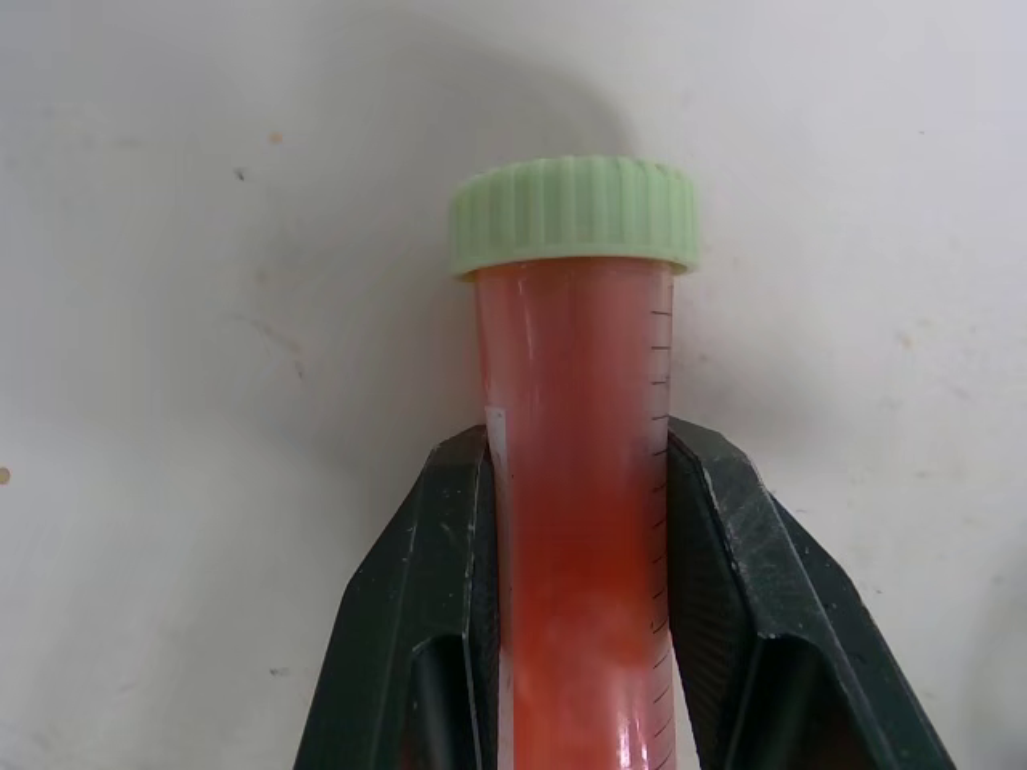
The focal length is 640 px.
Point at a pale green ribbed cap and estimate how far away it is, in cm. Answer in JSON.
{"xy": [562, 207], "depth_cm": 7.3}
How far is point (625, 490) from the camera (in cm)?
7.8
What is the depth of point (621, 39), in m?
0.10
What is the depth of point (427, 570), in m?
0.07
